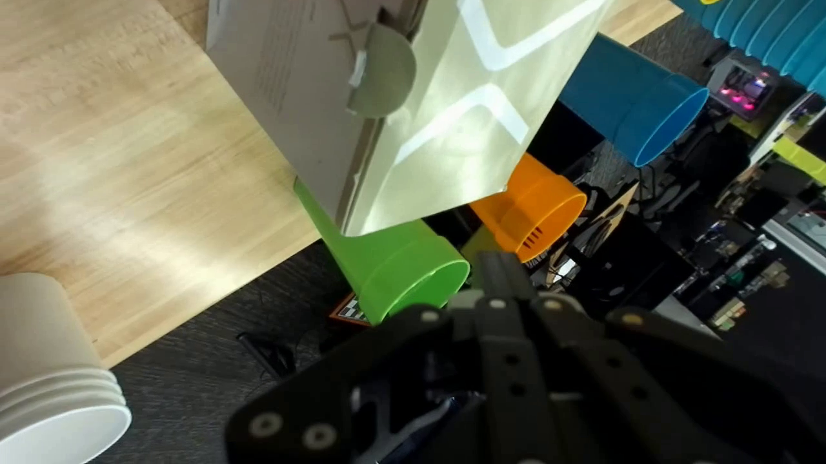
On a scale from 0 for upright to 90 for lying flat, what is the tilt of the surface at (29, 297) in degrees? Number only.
2
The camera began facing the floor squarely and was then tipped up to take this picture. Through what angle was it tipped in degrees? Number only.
64
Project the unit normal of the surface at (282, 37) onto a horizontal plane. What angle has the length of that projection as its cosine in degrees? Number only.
3
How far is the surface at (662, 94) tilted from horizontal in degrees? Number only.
89
